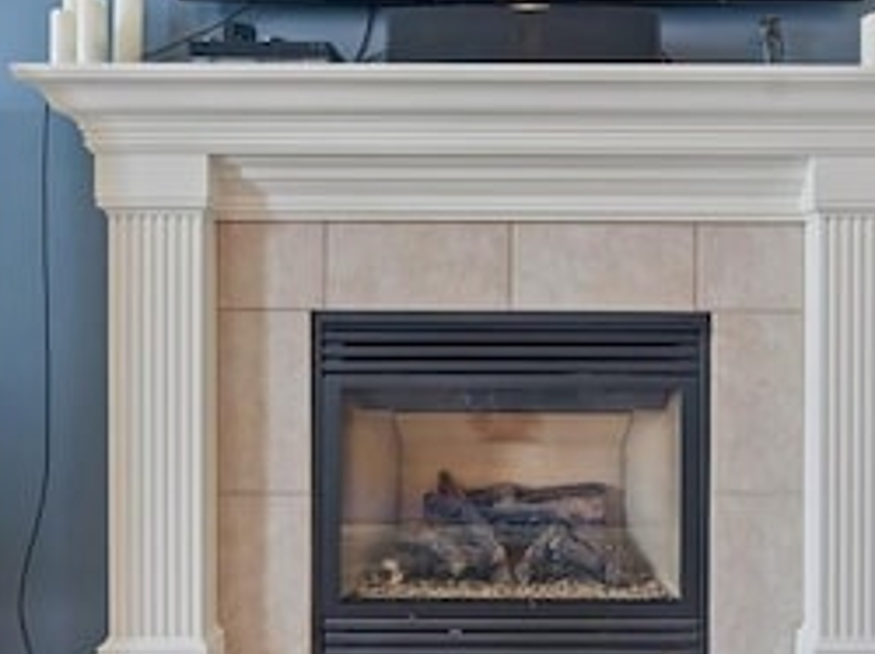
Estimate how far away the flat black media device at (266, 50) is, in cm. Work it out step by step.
Endpoints: (187, 49), (339, 51)
True size: about 29.6 cm
Size in the image = sqrt((339 - 187)^2 + (51 - 49)^2) = 152 px
Focal length: about 1150 px
Distance = focal length * true size / size in the image = 1150 * 29.6 / 152 = 223.9 cm
